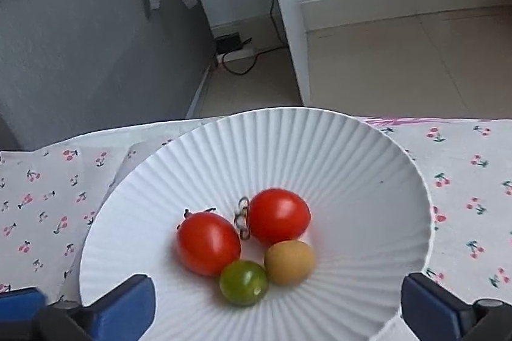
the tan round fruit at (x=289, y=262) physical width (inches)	1.1
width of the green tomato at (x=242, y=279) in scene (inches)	1.1
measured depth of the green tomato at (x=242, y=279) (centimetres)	24.6
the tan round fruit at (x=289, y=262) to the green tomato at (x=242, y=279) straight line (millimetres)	28
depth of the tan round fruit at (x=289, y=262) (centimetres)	24.9
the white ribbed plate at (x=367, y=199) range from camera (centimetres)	27.1
